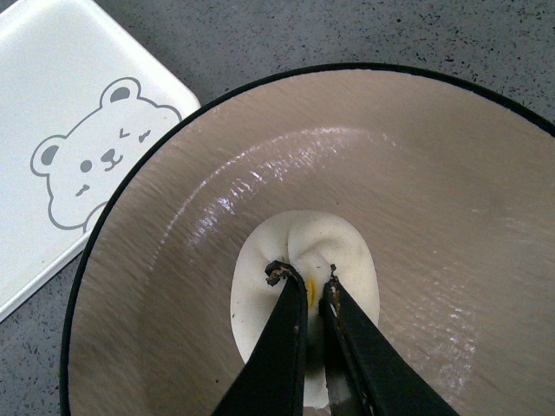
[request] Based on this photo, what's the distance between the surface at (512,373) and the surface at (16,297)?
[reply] 25.0 centimeters.
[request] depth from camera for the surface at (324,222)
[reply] 10.3 centimeters.
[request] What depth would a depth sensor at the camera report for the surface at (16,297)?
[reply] 20.2 centimeters.
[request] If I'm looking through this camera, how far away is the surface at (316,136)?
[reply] 16.7 centimeters.
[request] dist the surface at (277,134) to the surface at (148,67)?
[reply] 14.4 centimeters.
